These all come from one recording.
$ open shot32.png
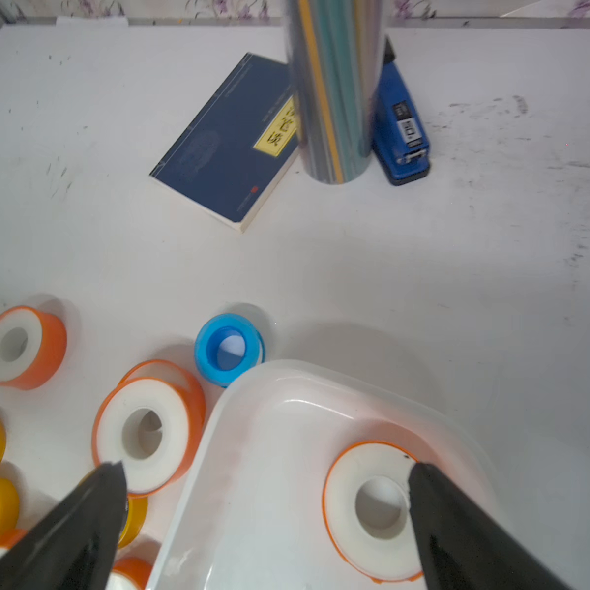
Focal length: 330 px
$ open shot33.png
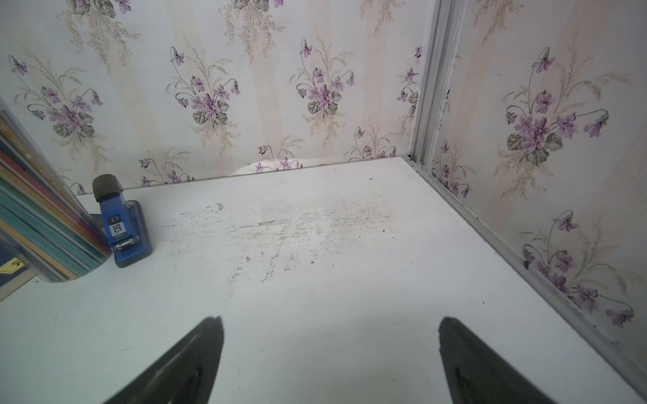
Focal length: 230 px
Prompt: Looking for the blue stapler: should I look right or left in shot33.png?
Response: left

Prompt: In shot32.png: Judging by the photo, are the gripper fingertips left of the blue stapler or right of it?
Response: left

